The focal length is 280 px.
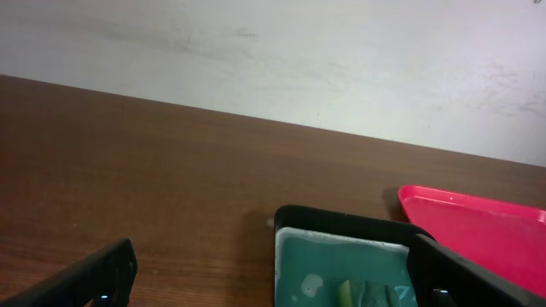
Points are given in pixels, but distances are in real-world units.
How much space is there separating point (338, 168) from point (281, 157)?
10.4cm

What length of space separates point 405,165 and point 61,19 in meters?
0.728

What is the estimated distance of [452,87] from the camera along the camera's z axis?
59.6 cm

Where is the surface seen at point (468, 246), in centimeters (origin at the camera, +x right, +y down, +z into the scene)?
(26.9, 12.7, 37.9)

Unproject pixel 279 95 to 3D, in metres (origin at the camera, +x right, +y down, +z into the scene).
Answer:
(0.011, -0.128, 0.600)

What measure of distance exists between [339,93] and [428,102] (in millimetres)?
205

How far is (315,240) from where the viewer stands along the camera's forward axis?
325mm

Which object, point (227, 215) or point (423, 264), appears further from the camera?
point (227, 215)

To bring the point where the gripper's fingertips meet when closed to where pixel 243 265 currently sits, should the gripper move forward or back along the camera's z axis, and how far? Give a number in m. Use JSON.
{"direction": "forward", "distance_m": 0.192}

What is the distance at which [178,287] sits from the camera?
25.3 centimetres

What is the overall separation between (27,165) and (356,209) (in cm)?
44.7

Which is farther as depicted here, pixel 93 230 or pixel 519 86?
pixel 519 86

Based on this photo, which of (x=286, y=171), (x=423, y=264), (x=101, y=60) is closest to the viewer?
(x=423, y=264)

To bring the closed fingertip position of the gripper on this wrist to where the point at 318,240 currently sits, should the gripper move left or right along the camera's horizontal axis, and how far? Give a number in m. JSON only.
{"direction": "right", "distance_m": 0.053}

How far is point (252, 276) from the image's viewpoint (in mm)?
278

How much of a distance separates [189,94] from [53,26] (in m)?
0.277

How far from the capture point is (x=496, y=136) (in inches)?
25.87

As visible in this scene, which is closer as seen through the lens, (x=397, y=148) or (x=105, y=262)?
(x=105, y=262)

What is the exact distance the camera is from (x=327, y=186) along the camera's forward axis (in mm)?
444

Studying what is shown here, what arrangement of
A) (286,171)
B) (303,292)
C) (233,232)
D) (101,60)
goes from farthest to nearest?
(101,60)
(286,171)
(233,232)
(303,292)

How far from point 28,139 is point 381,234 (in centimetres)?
50.9

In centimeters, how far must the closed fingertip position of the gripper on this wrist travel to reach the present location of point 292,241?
23.3

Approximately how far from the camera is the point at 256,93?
0.597 meters

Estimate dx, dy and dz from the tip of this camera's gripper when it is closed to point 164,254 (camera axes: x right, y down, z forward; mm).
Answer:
(-111, 68, 185)

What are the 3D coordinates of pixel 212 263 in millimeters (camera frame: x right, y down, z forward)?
(-64, 112, 282)

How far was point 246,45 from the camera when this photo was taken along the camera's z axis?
0.547 m

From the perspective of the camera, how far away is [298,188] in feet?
1.393
